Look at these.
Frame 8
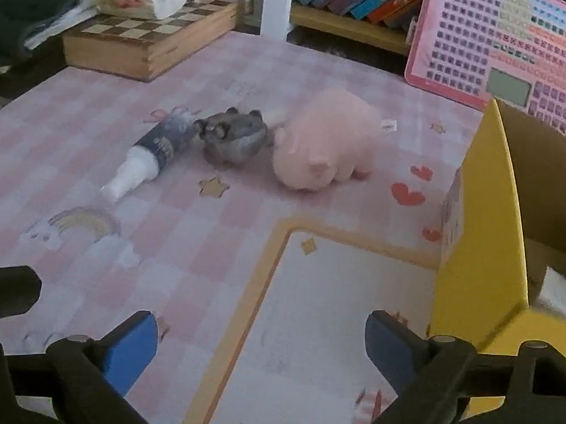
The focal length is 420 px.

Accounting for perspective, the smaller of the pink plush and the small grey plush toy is the small grey plush toy.
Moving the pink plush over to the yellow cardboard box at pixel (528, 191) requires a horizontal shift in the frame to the right.
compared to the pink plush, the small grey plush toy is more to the left in this shot.
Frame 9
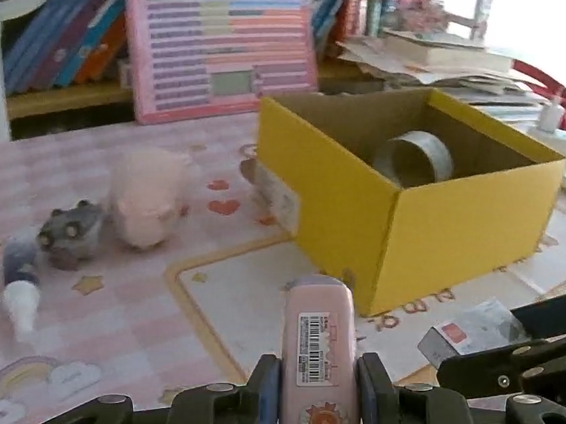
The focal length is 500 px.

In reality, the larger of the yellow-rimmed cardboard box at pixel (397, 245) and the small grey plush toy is the yellow-rimmed cardboard box.
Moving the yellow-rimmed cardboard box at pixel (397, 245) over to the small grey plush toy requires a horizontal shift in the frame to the left.
